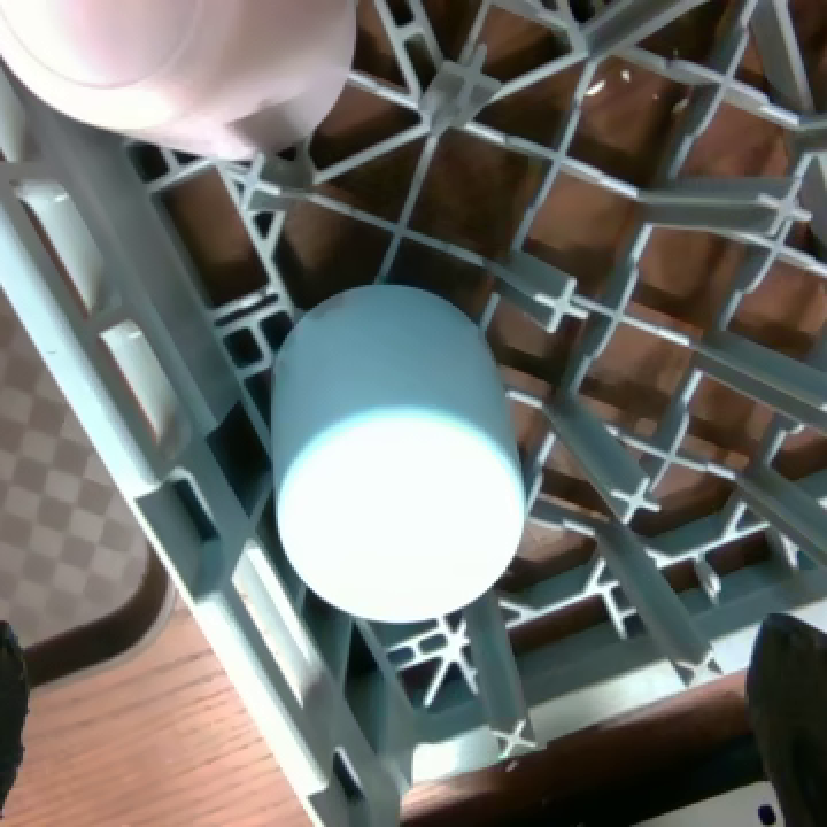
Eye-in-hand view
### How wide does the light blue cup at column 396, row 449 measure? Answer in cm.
Probably around 5.6 cm.

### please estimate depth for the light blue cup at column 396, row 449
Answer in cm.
I'd say 16.5 cm.

